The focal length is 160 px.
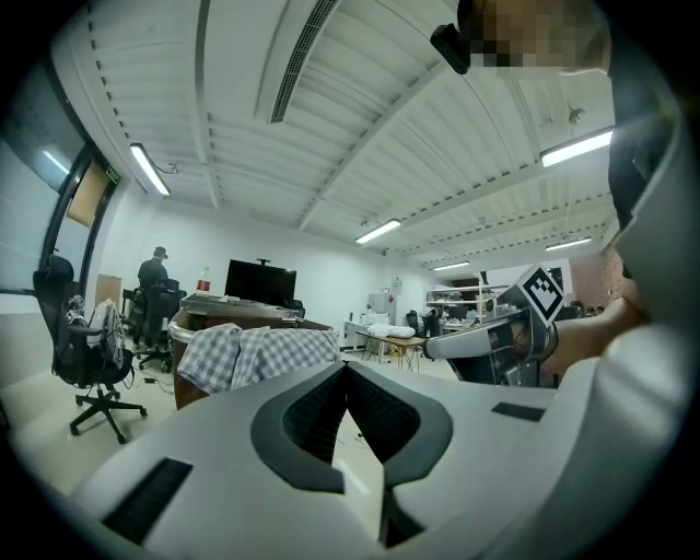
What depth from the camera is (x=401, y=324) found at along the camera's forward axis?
4.494m

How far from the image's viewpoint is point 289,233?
3.542 m

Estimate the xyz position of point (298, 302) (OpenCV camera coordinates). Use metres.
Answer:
(-1.026, 0.500, 3.281)

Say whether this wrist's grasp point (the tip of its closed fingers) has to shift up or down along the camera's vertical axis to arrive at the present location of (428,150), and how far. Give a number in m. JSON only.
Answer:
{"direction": "up", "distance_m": 1.598}

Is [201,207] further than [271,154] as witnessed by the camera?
Yes

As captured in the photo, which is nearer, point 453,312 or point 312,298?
point 312,298

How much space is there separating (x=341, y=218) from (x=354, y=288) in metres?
1.765

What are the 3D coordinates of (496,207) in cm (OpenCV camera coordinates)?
(270.2, -129.8, 228.3)

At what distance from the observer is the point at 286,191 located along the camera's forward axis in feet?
8.656

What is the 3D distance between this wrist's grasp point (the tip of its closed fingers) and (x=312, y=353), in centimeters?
27.2

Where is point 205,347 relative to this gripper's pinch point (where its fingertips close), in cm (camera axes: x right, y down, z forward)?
(-24.5, 6.1, 10.1)

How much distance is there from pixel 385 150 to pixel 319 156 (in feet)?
2.783

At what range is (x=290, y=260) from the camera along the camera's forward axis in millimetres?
3464

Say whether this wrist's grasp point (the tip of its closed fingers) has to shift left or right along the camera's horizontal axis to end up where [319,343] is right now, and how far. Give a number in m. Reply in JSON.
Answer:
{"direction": "left", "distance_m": 0.075}

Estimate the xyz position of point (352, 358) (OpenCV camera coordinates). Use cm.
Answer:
(10.3, 182.1, 352.4)

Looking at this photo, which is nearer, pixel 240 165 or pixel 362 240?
pixel 240 165

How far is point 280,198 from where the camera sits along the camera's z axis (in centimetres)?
283.6

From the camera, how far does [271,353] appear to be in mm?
273

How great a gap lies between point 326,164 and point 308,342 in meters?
2.404

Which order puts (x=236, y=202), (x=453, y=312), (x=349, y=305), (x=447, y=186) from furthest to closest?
1. (x=453, y=312)
2. (x=349, y=305)
3. (x=236, y=202)
4. (x=447, y=186)

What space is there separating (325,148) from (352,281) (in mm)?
3020

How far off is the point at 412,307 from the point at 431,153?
4150 millimetres

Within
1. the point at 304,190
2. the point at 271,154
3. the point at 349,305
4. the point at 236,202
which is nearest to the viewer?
the point at 271,154

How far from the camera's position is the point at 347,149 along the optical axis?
1744 mm

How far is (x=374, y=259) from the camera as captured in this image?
4685mm

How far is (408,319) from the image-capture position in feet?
14.416

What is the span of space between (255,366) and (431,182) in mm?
2843
